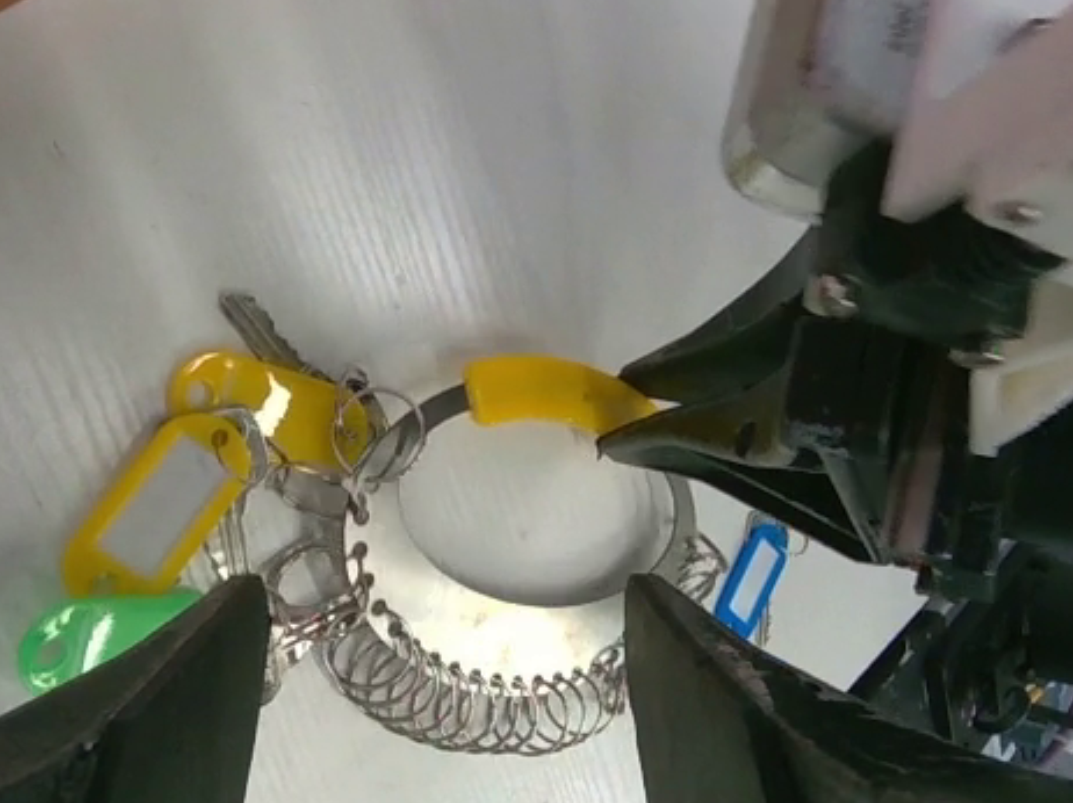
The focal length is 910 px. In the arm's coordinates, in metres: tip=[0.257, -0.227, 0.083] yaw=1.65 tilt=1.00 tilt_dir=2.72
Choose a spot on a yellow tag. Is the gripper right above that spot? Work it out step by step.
Yellow tag: at (154, 518)
Where the gripper would land: (246, 543)
Error right in the image ≈ -0.023 m
Error up in the image ≈ 0.007 m
Image right, in the arm's axes = (cos(yaw), sin(yaw)) = (cos(1.65), sin(1.65)) = (-0.079, 0.997)
Image up, in the arm's axes = (-sin(yaw), cos(yaw)) = (-0.997, -0.079)
Move = error right · image right + error up · image up = -0.023 · (-0.079, 0.997) + 0.007 · (-0.997, -0.079) = (-0.005, -0.023) m
New position = tip + move = (0.257, -0.227) + (-0.005, -0.023) = (0.252, -0.250) m
Length of the move = √((-0.005)² + (-0.023)²) = 0.024 m
Lined up (within 0.02 m)? 0.024 ≥ 0.02, so no
